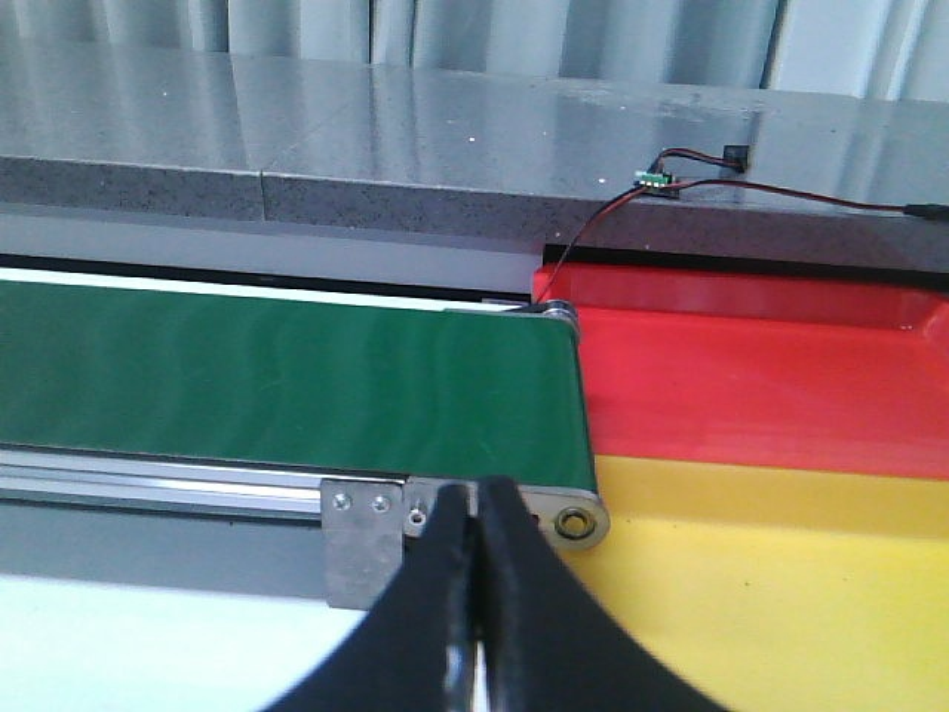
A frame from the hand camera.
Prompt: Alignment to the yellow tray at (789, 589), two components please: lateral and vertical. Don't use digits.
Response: Fourteen centimetres to the right / fifteen centimetres down.

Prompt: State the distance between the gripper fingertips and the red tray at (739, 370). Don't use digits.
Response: Forty-four centimetres.

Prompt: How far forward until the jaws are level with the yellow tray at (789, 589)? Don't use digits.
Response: Eighteen centimetres.

